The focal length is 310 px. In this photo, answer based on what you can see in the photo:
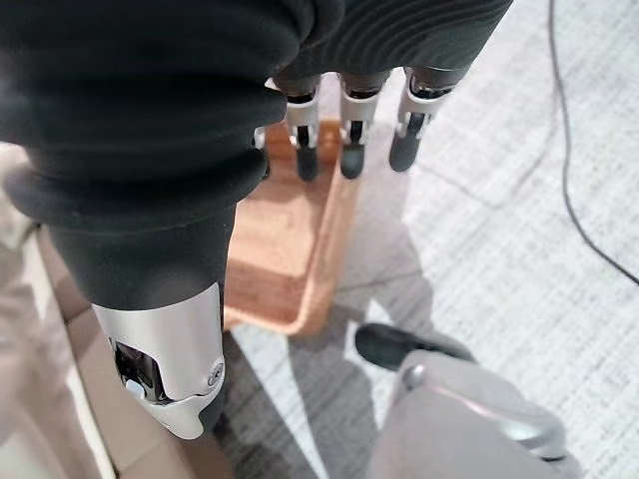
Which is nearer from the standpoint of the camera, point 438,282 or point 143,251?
point 143,251

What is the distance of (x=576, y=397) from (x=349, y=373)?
13.65 inches

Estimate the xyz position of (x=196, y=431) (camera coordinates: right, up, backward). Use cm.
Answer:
(-3.4, -5.6, -9.8)

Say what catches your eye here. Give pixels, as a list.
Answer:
- basket [290, 258]

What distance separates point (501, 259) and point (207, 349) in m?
0.592

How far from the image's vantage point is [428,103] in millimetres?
138

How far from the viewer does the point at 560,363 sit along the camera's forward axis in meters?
0.491

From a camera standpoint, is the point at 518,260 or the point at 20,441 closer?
the point at 20,441

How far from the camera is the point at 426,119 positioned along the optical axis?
0.151 m

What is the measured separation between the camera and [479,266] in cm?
55.1

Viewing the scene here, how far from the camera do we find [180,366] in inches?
3.05

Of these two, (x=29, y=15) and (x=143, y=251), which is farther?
(x=143, y=251)

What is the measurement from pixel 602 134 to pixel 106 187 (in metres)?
0.794

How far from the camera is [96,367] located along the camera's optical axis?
1.348 feet

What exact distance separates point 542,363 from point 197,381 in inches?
23.34

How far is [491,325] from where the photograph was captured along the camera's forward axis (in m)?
0.521

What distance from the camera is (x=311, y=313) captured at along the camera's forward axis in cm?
44.1

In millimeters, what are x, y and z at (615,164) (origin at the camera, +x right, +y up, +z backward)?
(545, 158, -547)
